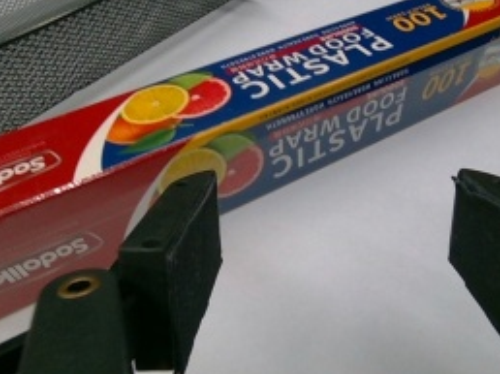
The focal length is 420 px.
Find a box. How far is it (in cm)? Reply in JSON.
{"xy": [16, 210], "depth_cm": 15.3}
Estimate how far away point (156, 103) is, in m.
0.19
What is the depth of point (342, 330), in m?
0.17
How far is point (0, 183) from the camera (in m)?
0.16
